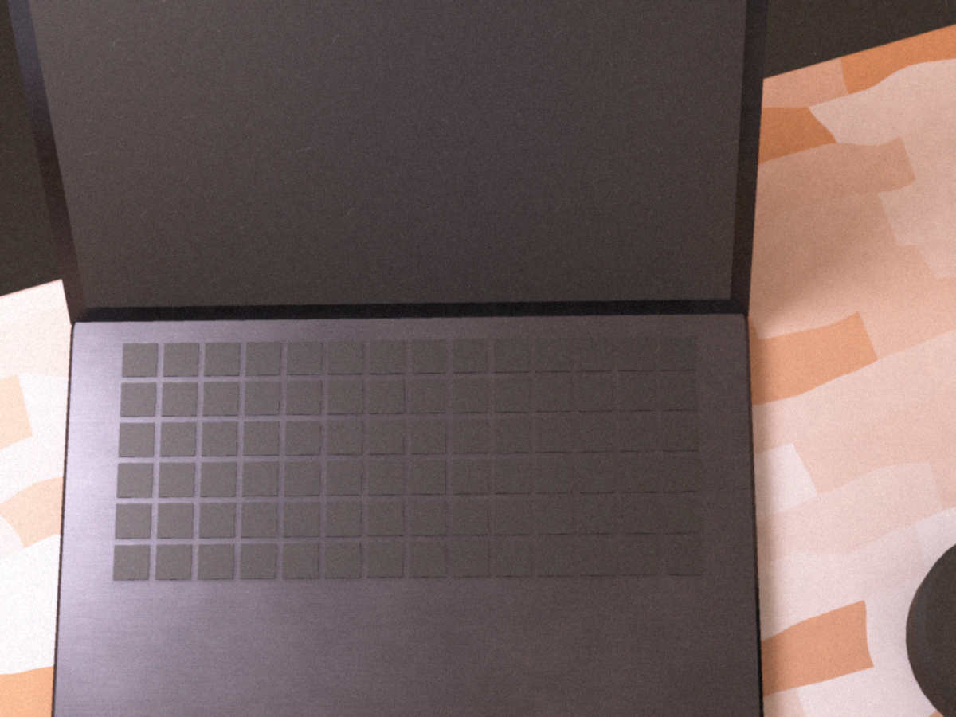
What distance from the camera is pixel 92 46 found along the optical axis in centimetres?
99.3

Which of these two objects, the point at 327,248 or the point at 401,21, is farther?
the point at 327,248

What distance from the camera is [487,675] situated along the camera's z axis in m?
1.04

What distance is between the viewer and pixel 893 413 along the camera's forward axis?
108.5 centimetres

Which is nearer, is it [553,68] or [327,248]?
[553,68]

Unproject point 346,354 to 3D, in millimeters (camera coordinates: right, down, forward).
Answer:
(-61, -2, 1088)

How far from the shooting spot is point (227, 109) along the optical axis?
1.01m

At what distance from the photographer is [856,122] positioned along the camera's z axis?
44.40 inches

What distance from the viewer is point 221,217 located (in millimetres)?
1054

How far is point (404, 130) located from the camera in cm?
102.0

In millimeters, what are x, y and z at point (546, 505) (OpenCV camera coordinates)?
(31, 66, 1064)

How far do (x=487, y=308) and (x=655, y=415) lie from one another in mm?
91

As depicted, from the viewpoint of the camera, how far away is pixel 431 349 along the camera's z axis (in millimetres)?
1088

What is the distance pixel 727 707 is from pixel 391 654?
0.15 meters

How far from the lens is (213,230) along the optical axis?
1.06 m

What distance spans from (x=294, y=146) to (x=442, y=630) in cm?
22.3

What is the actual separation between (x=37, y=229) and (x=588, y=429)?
1051 millimetres

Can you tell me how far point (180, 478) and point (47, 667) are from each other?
103 mm

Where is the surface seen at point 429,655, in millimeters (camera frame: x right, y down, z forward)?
(-22, 131, 1047)

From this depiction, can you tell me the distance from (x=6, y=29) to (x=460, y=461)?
1.14 metres

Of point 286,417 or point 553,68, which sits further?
point 286,417
